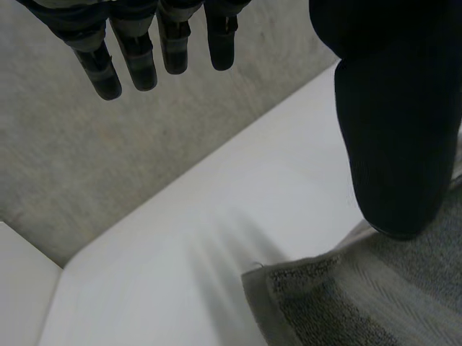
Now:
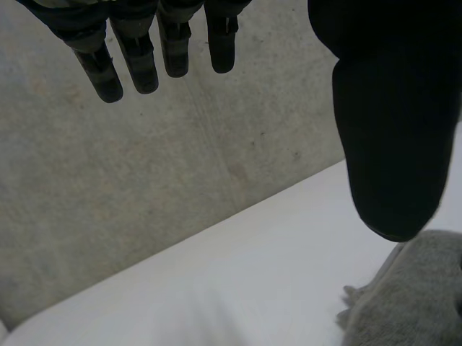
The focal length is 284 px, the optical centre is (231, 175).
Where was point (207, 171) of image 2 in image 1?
[217, 77]
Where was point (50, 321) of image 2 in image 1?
[96, 253]
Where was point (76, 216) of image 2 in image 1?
[89, 151]
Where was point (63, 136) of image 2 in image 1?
[47, 62]
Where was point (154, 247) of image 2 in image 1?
[178, 169]
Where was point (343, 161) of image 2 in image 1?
hidden
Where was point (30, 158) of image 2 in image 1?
[19, 95]
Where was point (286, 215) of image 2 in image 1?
[314, 110]
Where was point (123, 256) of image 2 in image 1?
[148, 184]
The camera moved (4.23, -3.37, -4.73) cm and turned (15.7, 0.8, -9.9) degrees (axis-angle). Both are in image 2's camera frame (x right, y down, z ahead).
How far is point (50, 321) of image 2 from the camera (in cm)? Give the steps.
Match in image 1: (96, 253)
Lens distortion: small
Corrected for the turn = (96, 253) rotated by (-15.7, -0.8, 9.9) degrees = (56, 317)
Disparity in x = 56 - 50 = 6 px, too small to triangulate
Estimated depth ≈ 56.0 cm
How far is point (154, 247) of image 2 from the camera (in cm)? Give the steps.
Match in image 1: (178, 169)
Lens distortion: small
Corrected for the turn = (178, 169) rotated by (-15.7, -0.8, 9.9) degrees = (167, 238)
Disparity in x = 167 - 154 = 13 px
Pixels from centre = 167 - 231 = -64 px
Depth = (focal length × move right - pixels from centre × move ahead) / disparity = (284 × 4.23 - (-64) × (-4.73)) / 13 = (1201.32 - 302.72) / 13 = 898.6 / 13 = 69.1 cm
